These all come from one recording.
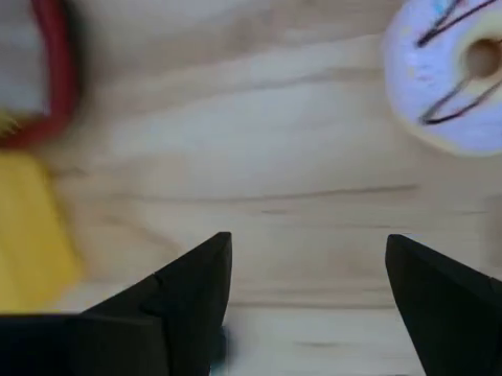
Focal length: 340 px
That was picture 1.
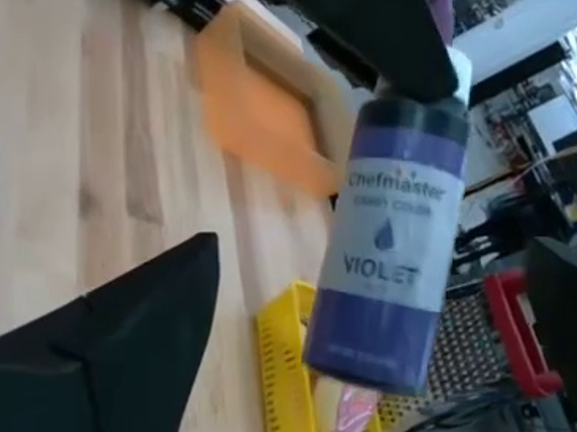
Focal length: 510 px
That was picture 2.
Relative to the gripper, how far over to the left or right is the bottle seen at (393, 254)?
right: 7 mm
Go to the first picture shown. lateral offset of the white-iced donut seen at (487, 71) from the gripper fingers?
right: 78 mm
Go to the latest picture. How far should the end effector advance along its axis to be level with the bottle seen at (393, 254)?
22 mm
